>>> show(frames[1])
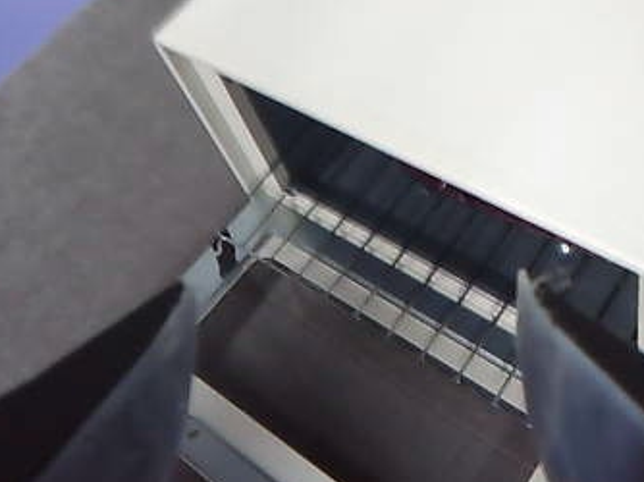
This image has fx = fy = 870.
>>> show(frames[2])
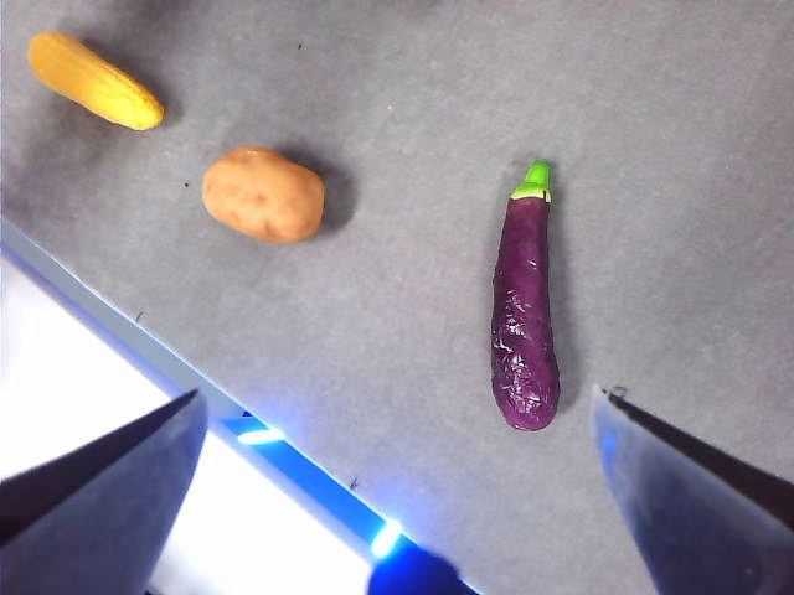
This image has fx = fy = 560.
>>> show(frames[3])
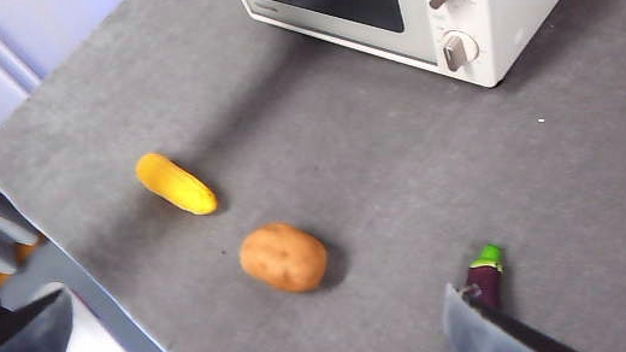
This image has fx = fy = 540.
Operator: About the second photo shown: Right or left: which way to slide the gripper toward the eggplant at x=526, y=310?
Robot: Right
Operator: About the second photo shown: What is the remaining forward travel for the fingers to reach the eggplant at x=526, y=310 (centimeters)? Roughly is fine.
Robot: About 20 cm
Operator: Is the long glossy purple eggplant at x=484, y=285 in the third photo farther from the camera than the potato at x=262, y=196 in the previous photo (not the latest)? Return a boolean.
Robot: True
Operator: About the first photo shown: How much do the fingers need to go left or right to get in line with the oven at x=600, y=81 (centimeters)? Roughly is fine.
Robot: 10 cm to the right
